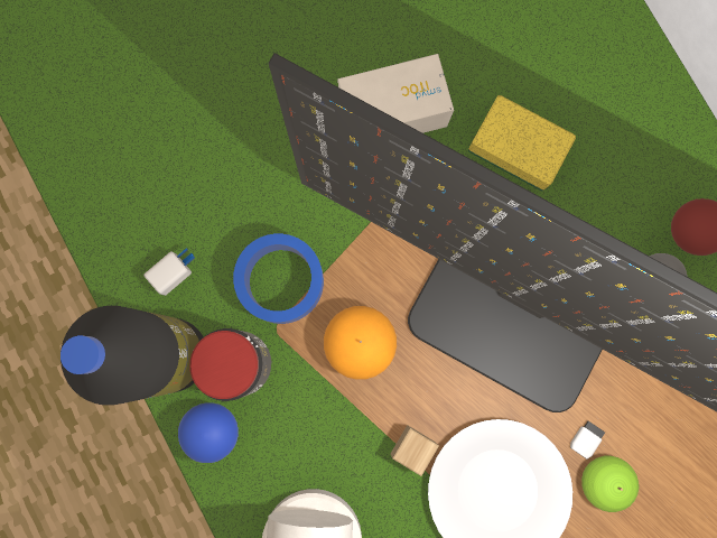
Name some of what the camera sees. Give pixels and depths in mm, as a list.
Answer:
- sponge (522, 144): 909 mm
- bottle (127, 354): 649 mm
- jar (230, 364): 796 mm
- box (406, 92): 885 mm

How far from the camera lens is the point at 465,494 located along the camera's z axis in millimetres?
895

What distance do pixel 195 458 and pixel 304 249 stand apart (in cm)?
26.1

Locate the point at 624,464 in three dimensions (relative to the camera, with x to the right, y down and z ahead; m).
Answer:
(0.296, 0.218, 0.862)

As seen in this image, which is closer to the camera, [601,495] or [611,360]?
[601,495]

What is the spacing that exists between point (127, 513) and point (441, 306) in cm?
98.4

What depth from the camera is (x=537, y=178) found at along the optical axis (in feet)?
2.979

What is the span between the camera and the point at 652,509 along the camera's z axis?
90.0cm

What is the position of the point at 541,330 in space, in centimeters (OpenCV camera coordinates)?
(21.6, 7.2, 91.2)

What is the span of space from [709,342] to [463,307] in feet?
1.214

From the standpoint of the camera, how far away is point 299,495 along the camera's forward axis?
0.868m

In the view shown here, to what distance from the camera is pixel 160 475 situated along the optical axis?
158.4 cm

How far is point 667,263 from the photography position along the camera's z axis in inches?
34.64

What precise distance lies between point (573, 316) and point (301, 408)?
340 millimetres

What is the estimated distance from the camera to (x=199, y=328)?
0.919m

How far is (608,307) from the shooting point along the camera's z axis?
633 mm

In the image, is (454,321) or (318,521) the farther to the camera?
(454,321)
